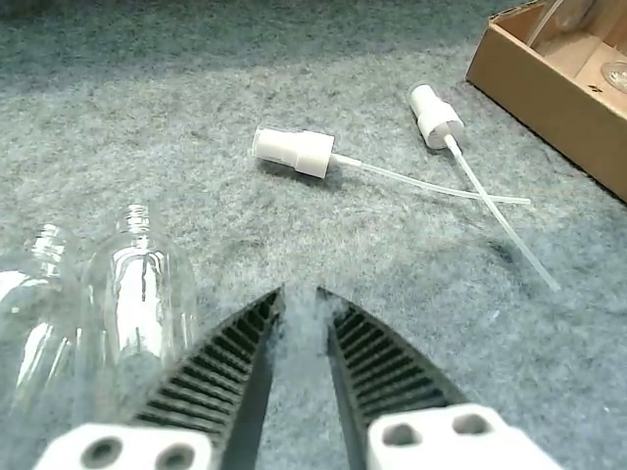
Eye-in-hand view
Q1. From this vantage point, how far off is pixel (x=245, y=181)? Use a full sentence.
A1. In camera coordinates, pixel (x=245, y=181) has a depth of 234 millimeters.

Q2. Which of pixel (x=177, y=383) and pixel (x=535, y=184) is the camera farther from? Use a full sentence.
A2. Of pixel (x=177, y=383) and pixel (x=535, y=184), the one farther from the camera is pixel (x=535, y=184).

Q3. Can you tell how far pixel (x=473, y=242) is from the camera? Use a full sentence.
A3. Pixel (x=473, y=242) appears at a camera distance of 231 millimeters.

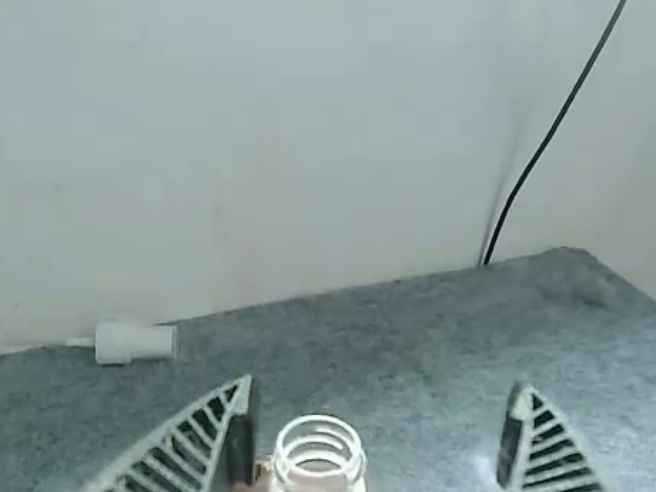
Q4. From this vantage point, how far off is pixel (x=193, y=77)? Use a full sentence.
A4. In camera coordinates, pixel (x=193, y=77) has a depth of 330 millimeters.

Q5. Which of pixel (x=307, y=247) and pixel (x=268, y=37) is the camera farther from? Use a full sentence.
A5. Of pixel (x=307, y=247) and pixel (x=268, y=37), the one farther from the camera is pixel (x=307, y=247).

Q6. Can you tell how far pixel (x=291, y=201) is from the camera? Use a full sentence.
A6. Pixel (x=291, y=201) appears at a camera distance of 386 millimeters.

